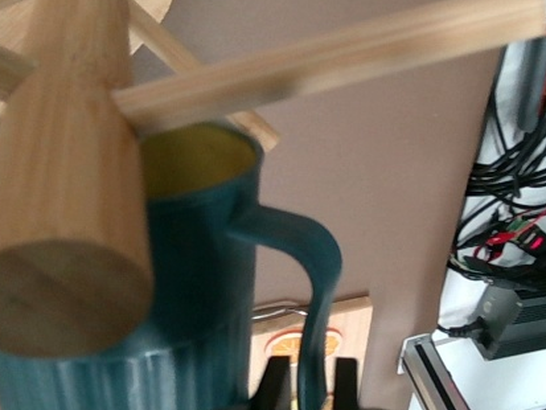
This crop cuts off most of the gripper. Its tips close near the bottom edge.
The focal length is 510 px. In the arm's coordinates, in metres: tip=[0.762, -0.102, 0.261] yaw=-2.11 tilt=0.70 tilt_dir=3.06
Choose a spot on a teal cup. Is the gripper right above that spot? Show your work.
Teal cup: pixel (179, 369)
Spot straight below the gripper: (311, 407)
Offset right in the picture: about -0.032 m
Offset up in the picture: about 0.042 m
Picture right, in the arm's axes = (cos(yaw), sin(yaw)) = (cos(-2.11), sin(-2.11)) = (-0.513, -0.858)
Picture up, in the arm's axes = (-sin(yaw), cos(yaw)) = (0.858, -0.513)
Move = offset right * picture right + offset up * picture up = -0.032 * (-0.513, -0.858) + 0.042 * (0.858, -0.513) = (0.052, 0.006) m
New position = tip + move = (0.762, -0.102) + (0.052, 0.006) = (0.814, -0.096) m
Length of the move = sqrt(0.052^2 + 0.006^2) = 0.052 m
Lined up (within 0.02 m)? 0.052 >= 0.02, so no
